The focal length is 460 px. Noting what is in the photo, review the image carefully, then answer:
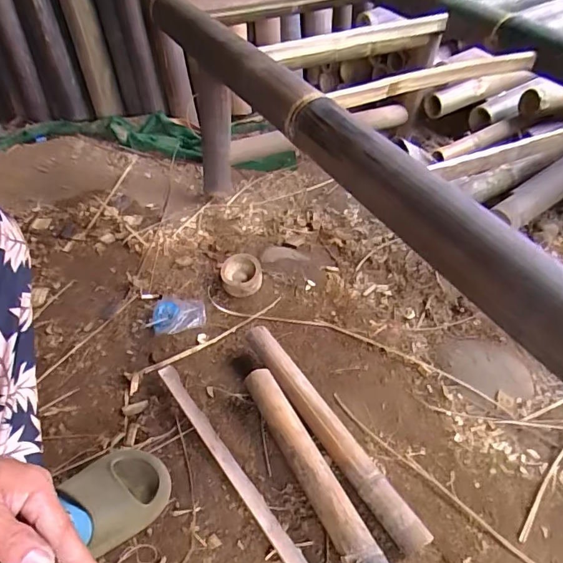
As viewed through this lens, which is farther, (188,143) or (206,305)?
(188,143)

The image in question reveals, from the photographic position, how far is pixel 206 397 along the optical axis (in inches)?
27.76

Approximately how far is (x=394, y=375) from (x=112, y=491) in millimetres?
460

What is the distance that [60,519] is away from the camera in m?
0.289

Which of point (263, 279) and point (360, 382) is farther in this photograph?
point (263, 279)

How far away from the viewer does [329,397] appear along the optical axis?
715 millimetres

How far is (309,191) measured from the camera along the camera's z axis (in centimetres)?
111.6

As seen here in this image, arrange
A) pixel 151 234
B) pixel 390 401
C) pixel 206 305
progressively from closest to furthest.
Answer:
pixel 390 401 < pixel 206 305 < pixel 151 234

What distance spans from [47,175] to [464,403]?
3.454 ft

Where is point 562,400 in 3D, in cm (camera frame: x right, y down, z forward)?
(43.9, 18.9, 74.3)

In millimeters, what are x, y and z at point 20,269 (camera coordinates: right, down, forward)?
(-291, -12, 497)

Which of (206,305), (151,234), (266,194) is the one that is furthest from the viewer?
(266,194)

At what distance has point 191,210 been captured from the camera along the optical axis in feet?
3.415

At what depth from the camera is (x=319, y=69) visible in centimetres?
128.1

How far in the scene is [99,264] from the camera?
892 millimetres

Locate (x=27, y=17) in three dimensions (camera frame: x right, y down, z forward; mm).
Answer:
(-600, -619, 1106)

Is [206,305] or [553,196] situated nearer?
[206,305]

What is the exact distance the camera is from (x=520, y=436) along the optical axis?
0.698 m

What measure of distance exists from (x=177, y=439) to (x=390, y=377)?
0.352m

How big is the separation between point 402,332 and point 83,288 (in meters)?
0.593

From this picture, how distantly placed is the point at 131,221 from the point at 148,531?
2.106 feet

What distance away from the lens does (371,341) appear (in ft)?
2.612

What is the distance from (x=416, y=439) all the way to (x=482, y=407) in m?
0.124
